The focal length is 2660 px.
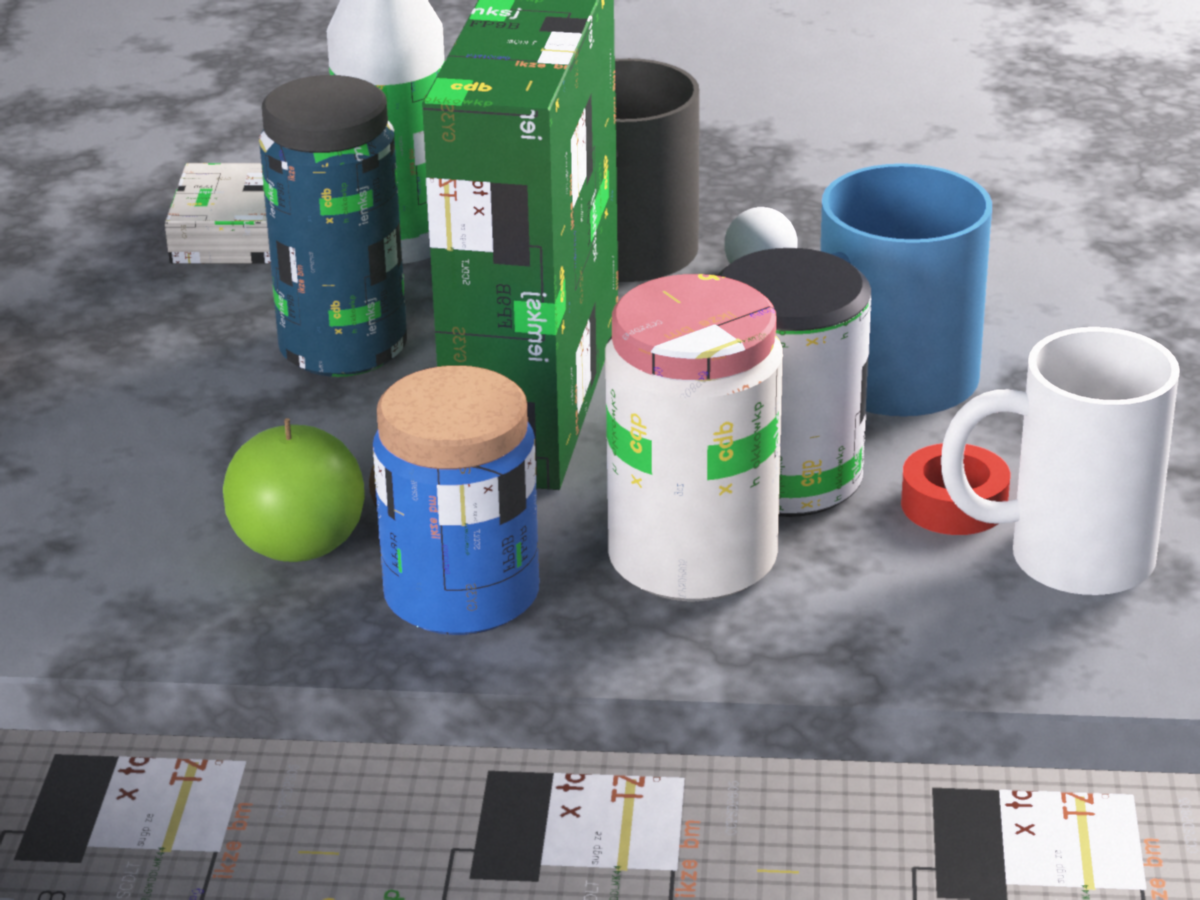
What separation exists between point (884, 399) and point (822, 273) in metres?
0.118

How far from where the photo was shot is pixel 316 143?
4.293ft

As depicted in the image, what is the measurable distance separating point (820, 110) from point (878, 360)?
35.3 cm

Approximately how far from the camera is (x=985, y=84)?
1669 mm

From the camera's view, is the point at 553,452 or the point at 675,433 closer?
the point at 675,433

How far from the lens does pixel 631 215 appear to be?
1.442 metres

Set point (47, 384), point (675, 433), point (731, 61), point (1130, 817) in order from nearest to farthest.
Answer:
point (675, 433)
point (47, 384)
point (731, 61)
point (1130, 817)

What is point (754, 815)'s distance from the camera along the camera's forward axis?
2338 mm

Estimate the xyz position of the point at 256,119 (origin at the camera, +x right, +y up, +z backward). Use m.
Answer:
(-0.212, 0.204, -1.643)

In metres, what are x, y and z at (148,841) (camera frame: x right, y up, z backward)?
(-0.393, -0.341, -2.321)

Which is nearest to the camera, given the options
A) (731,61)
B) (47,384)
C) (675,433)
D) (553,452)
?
(675,433)

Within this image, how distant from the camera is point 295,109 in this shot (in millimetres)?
1321

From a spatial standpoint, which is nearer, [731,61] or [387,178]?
[387,178]

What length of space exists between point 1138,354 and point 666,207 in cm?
32.8

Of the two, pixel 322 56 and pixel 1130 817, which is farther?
pixel 1130 817

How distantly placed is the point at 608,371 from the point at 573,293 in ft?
0.380

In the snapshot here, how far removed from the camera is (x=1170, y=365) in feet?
3.896

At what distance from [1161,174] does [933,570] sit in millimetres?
432

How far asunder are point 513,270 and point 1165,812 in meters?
1.289

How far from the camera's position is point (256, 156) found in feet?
5.251

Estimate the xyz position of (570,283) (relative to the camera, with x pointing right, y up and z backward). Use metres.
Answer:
(-0.014, 0.079, -1.272)

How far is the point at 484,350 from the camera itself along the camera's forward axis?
125.6 centimetres

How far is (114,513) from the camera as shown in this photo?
50.48 inches
